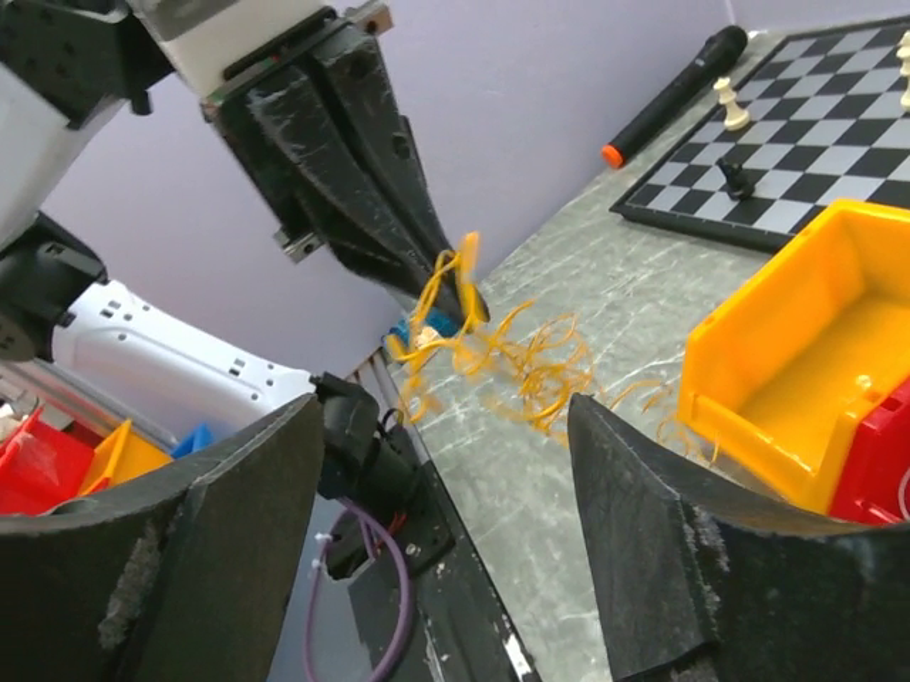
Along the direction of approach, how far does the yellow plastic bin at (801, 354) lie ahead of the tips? 17.0 centimeters.
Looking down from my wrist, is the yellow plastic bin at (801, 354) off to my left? No.
